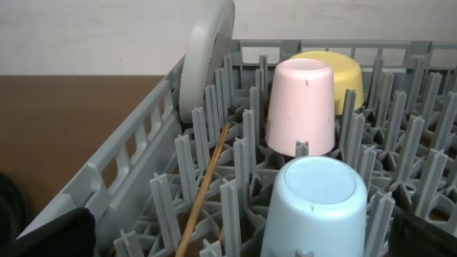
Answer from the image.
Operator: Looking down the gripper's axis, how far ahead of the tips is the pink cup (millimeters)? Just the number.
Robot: 199
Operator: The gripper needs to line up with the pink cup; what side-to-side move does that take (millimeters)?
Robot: 57 to the right
